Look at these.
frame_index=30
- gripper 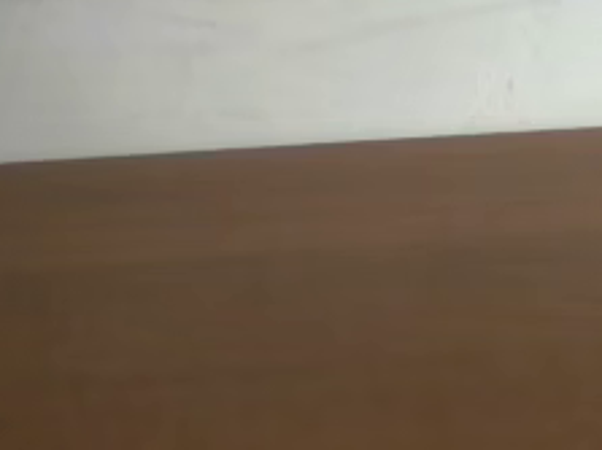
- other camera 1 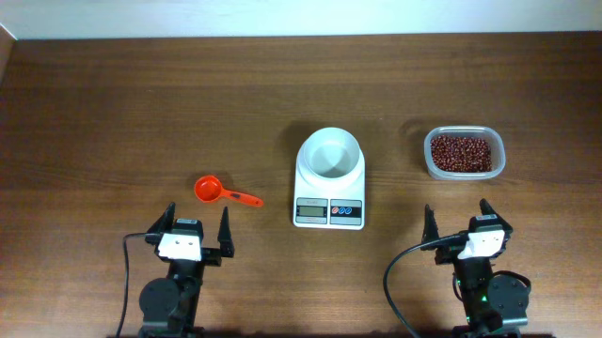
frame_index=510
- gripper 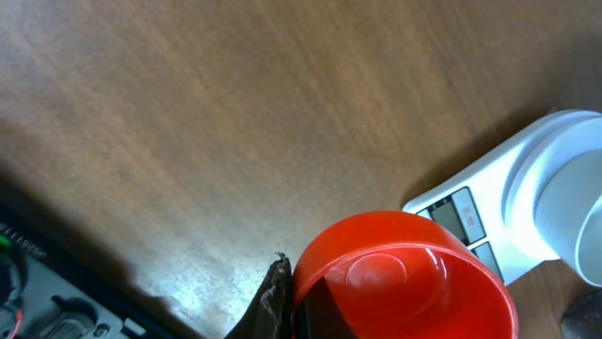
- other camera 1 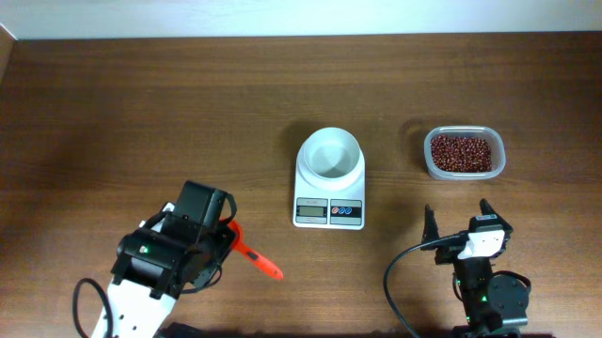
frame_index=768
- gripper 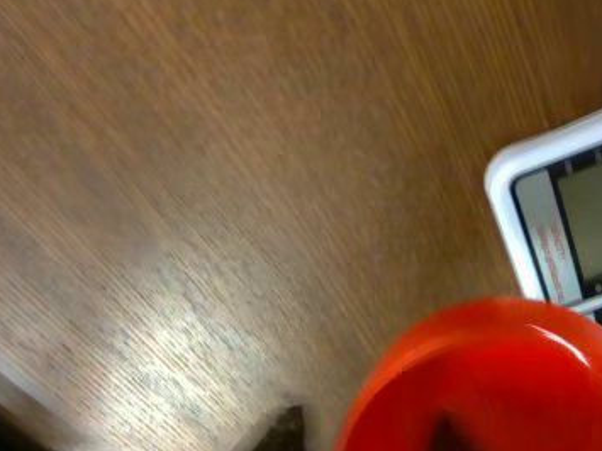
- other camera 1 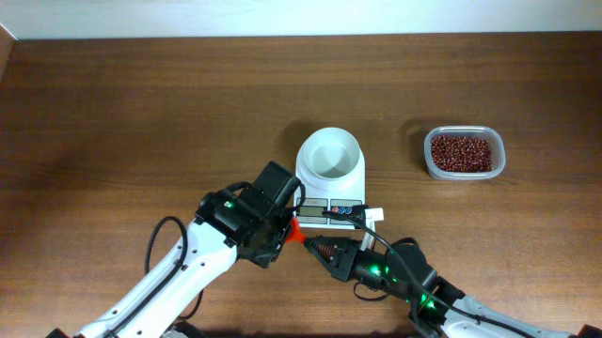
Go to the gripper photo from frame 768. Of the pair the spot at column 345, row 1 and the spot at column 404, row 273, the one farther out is the spot at column 404, row 273.
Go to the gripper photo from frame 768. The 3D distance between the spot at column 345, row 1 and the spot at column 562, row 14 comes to 7 cm.
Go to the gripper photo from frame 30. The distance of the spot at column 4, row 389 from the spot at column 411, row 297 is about 20 cm.
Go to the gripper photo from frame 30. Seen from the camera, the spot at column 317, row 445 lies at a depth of 35 cm.
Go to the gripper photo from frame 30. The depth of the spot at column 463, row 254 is 48 cm.
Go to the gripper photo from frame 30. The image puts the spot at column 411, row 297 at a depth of 45 cm.
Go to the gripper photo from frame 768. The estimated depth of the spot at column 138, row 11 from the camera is 17 cm.
